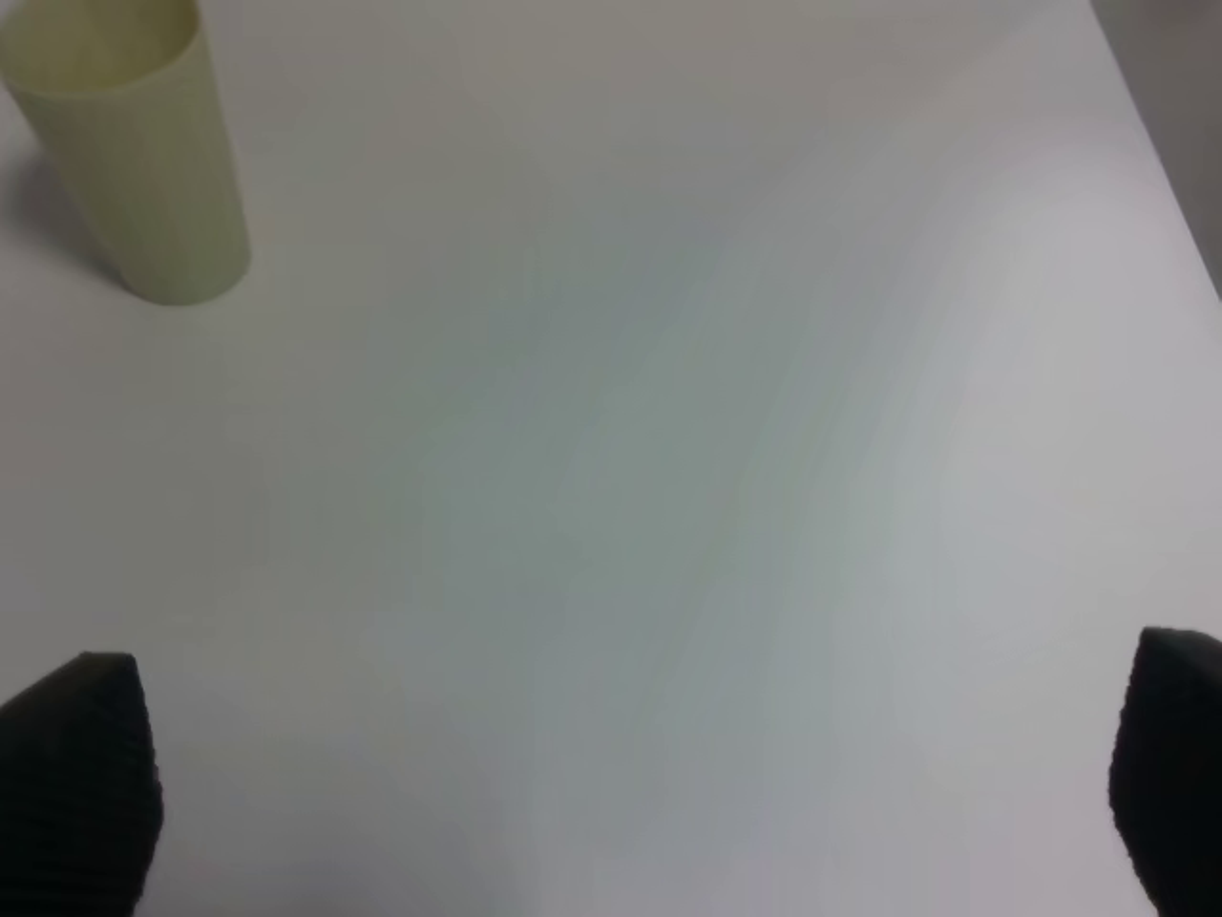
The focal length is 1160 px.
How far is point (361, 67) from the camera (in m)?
0.581
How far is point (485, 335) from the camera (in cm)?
48.0
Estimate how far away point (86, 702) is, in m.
0.103
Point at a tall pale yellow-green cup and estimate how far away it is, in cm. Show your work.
Position in the image: (134, 163)
Endpoints: (52, 165), (225, 125)
Size in the image = √((225 − 52)² + (165 − 125)²) = 178 px
Real size ≈ 5.9 cm
Depth = focal length × real size ÷ size in the image = 1160 × 5.9 ÷ 178 = 38.4 cm
